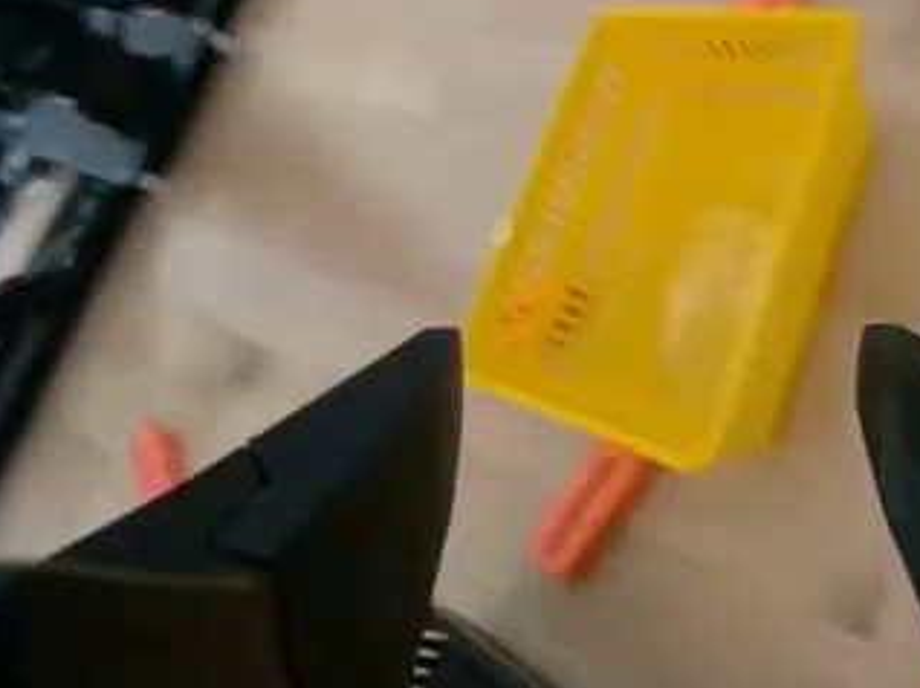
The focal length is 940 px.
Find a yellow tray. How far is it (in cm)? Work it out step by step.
Position in the image: (666, 238)
Endpoints: (535, 162), (828, 263)
Span in the image = √((828 - 535)² + (263 - 162)²) = 310 px
Real span ≈ 11.5 cm
Distance from the camera = focal length × real span / span in the image = 940 × 11.5 / 310 = 34.9 cm
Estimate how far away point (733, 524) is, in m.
0.317
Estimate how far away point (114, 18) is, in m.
0.628
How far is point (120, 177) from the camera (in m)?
0.619
